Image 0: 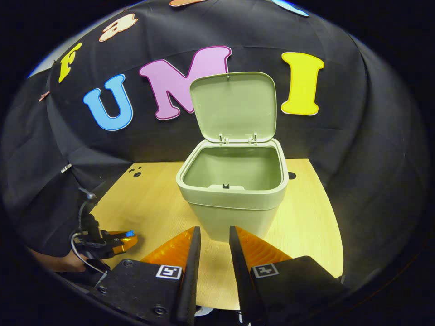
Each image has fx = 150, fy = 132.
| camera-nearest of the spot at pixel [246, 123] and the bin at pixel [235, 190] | bin at pixel [235, 190] |
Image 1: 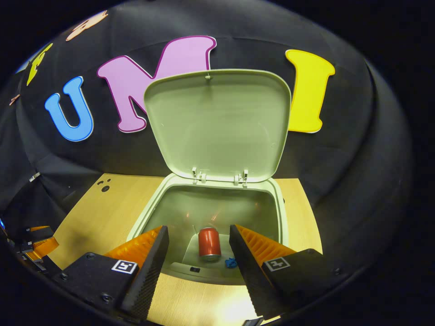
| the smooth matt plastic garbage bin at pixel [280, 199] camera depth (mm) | 199 |
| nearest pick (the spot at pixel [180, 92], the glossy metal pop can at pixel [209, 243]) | spot at pixel [180, 92] |
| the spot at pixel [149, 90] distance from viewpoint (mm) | 155 |
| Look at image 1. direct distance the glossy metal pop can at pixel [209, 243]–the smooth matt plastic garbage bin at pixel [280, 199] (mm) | 246 |
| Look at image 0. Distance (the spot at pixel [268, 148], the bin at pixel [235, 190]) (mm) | 180 |
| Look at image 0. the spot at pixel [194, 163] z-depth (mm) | 336 |
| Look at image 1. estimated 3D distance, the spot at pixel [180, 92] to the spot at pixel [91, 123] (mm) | 459 |
